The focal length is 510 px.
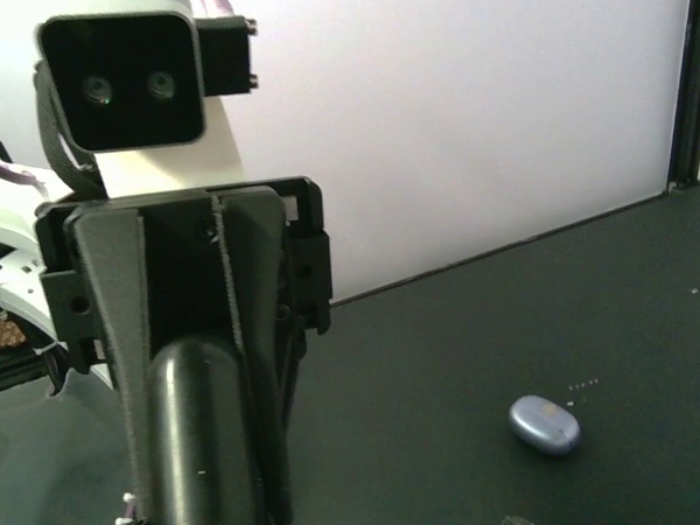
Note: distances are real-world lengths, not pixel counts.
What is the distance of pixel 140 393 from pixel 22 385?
0.761 metres

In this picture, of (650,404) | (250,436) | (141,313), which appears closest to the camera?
(250,436)

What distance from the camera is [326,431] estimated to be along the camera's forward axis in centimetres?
54.8

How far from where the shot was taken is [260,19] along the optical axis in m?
0.599

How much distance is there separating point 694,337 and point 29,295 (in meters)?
0.643

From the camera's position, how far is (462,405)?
1.769ft

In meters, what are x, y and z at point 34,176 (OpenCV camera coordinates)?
(-0.233, -0.063, 0.355)

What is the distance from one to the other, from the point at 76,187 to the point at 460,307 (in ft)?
1.779

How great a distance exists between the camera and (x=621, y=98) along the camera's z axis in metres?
0.764

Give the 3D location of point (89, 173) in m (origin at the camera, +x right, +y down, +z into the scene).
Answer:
(-0.106, -0.036, 0.198)

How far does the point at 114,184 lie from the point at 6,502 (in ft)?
1.879

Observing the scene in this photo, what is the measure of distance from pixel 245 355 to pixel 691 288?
2.078 ft

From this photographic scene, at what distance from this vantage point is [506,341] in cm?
60.1

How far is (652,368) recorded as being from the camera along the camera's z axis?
0.528 m

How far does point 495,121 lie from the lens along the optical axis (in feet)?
2.409

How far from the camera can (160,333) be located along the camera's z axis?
14.4 cm

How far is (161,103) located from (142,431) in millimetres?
92

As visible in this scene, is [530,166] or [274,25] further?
[530,166]

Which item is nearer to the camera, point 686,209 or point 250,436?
point 250,436

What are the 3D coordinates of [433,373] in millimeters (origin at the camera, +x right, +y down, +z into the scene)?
(94, 127, 583)

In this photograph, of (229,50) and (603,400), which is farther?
(603,400)

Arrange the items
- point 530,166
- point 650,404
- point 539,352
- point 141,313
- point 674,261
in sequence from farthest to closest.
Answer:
point 530,166, point 674,261, point 539,352, point 650,404, point 141,313

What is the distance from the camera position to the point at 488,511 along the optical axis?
440 mm
